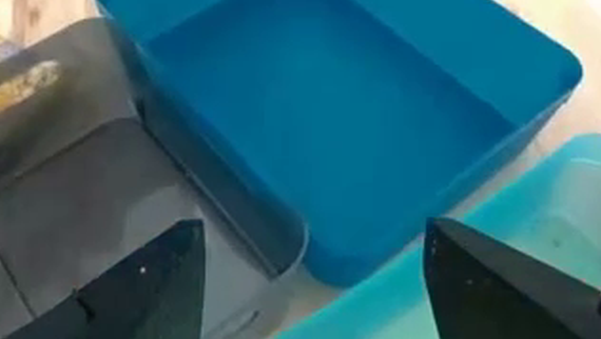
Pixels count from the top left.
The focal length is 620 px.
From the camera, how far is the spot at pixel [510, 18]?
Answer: 36.1 cm
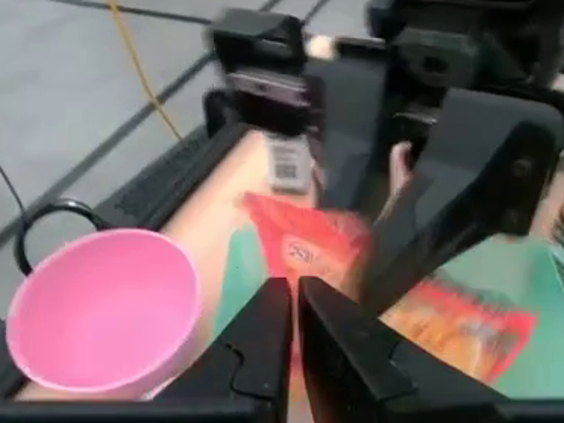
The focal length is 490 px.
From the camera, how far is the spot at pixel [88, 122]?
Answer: 222.6 cm
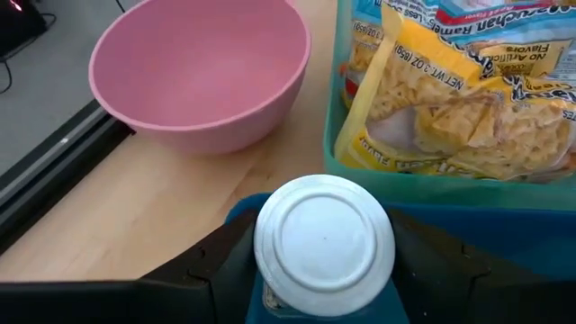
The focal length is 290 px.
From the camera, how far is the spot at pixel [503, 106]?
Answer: 13.1 cm
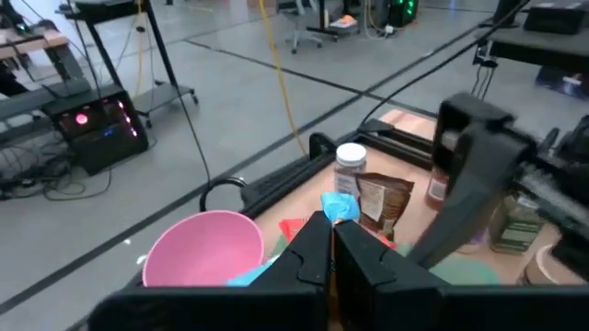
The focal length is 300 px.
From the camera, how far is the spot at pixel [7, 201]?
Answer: 195.0 cm
